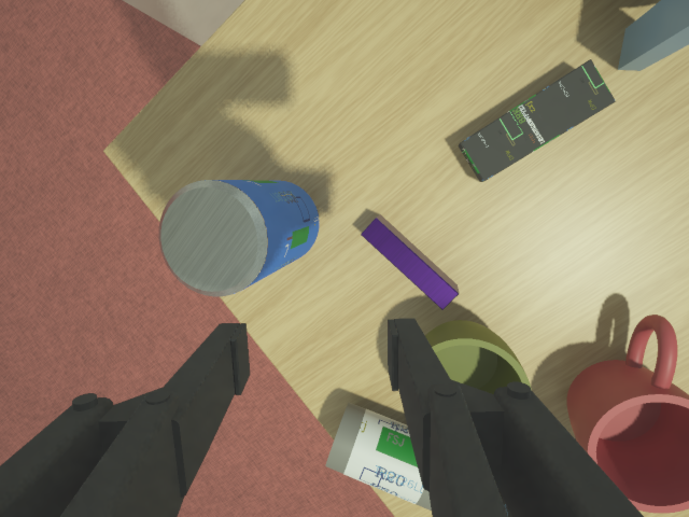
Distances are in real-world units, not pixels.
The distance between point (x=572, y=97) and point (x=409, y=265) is 14.9 centimeters.
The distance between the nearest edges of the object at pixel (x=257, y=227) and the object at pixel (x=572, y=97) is 11.6 centimeters.
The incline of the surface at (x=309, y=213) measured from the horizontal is 90°.
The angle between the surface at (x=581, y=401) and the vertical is 4°.
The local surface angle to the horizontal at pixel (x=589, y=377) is 83°.
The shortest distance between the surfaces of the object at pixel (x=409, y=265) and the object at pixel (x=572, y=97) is 6.7 centimeters.
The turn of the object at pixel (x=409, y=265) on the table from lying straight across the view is 42°.
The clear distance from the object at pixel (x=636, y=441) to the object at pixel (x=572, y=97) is 13.0 centimeters.
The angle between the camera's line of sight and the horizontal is 75°.
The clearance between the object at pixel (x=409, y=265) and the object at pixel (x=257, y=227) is 3.7 centimeters.
